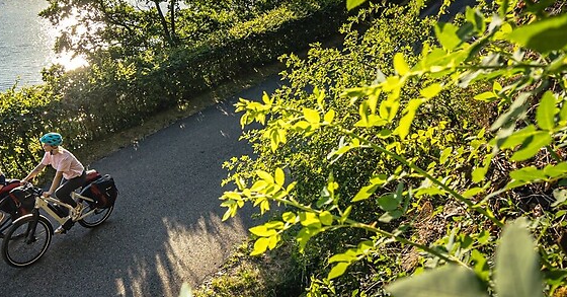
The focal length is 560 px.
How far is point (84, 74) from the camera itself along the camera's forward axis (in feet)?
38.2

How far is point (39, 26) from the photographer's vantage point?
3552cm

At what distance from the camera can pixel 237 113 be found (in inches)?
507

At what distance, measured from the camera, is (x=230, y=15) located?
1955 centimetres

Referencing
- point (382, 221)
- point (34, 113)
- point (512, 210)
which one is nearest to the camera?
point (382, 221)

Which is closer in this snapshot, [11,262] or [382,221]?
[382,221]

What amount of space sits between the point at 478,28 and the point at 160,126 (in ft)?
38.9

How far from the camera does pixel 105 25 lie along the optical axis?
16.7 metres

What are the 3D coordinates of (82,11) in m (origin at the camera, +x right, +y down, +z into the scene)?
(-6.14, -4.16, 16.37)

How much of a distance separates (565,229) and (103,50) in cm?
1597

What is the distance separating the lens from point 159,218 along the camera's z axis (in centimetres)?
832

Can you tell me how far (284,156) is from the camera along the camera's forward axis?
5.65m

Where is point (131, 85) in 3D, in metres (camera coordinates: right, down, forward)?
(-3.41, -1.40, 12.17)

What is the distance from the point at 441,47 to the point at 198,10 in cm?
1868

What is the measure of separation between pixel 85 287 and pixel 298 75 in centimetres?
360

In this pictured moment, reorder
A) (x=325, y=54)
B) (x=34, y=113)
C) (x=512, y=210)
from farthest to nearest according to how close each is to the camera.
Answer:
(x=34, y=113)
(x=325, y=54)
(x=512, y=210)

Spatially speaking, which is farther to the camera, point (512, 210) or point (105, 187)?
point (105, 187)

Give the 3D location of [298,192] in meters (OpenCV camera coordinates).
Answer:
(0.12, 0.41, 5.61)

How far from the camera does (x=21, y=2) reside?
143 feet

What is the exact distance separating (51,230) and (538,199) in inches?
259

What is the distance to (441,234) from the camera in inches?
109

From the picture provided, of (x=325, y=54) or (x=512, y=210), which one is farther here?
(x=325, y=54)

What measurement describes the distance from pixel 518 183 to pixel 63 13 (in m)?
17.2
